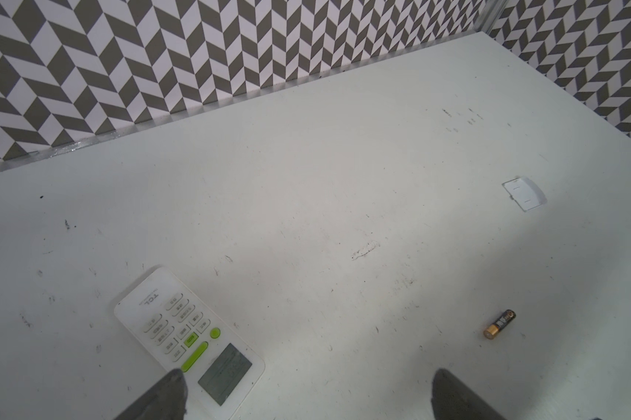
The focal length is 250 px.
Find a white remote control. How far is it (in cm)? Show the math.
Position in the image: (178, 328)
Endpoints: (134, 288), (245, 396)
Apparent span = √((245 - 134)² + (396 - 288)²) = 155 px
Real span ≈ 14.0 cm
Distance = focal length × real span / apparent span = 250 × 14.0 / 155 = 22.6 cm
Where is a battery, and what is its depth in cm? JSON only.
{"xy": [492, 332], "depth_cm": 25.9}
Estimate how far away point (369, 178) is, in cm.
34.6
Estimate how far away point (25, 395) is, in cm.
20.0
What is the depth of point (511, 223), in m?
0.34
